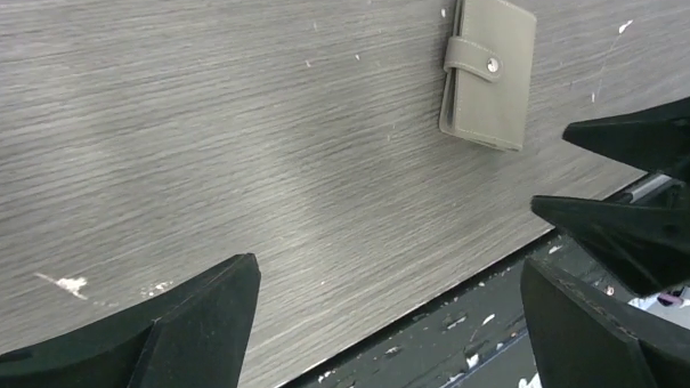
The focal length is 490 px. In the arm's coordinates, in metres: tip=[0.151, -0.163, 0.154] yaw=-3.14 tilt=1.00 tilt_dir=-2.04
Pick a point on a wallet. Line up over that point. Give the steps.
Wallet: pixel (488, 54)
Where the gripper would land: (234, 230)
Gap right in the image ≈ 0.167 m
Gap up in the image ≈ 0.117 m
Image right, in the arm's axes = (cos(yaw), sin(yaw)) = (cos(-3.14), sin(-3.14)) = (-1.000, -0.002)
Image up, in the arm's axes = (-sin(yaw), cos(yaw)) = (0.002, -1.000)
Move = gap right × image right + gap up × image up = 0.167 × (-1.000, -0.002) + 0.117 × (0.002, -1.000) = (-0.167, -0.117) m
New position = tip + move = (0.151, -0.163) + (-0.167, -0.117) = (-0.016, -0.280) m
Length of the move = √((-0.167)² + (-0.117)²) = 0.204 m
Lined up before moving (within 0.02 m)? 0.204 ≥ 0.02, so no
